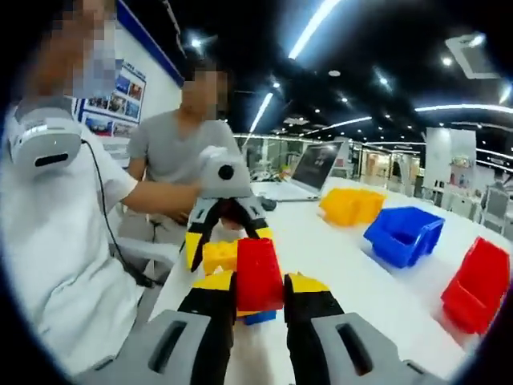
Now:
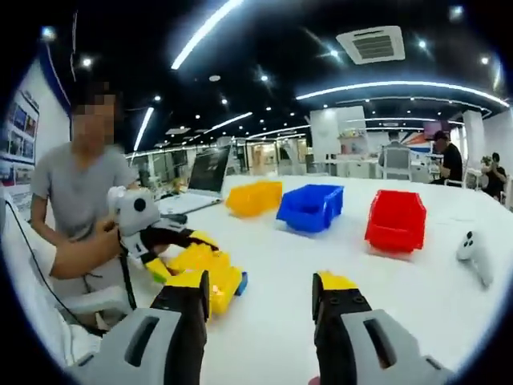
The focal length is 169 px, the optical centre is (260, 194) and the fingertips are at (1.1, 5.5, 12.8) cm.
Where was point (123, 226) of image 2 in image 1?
[204, 188]
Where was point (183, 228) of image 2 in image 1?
[260, 215]
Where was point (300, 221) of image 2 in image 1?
[387, 248]
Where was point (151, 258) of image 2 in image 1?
[196, 230]
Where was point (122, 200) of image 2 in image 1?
[209, 161]
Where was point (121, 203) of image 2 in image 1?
[208, 163]
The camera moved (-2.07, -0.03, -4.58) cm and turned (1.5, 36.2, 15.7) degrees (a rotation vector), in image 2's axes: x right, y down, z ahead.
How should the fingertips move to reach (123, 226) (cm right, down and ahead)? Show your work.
In image 1: (204, 188)
Lens distortion: too large to triangulate
Depth: about 19.3 cm
Right of the camera: about -20.8 cm
Down from the camera: about 4.9 cm
Offset = (right, down, depth) - fingertips = (-20.8, 4.9, 19.3) - (1.1, 5.5, 12.8) = (-21.9, -0.6, 6.5) cm
Between the fingers? no
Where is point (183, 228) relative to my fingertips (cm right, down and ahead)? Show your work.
In image 1: (260, 215)
Lens distortion: too large to triangulate
Depth: about 24.9 cm
Right of the camera: about -12.4 cm
Down from the camera: about 5.4 cm
Offset = (right, down, depth) - fingertips = (-12.4, 5.4, 24.9) - (1.1, 5.5, 12.8) = (-13.5, -0.1, 12.1) cm
Between the fingers? no
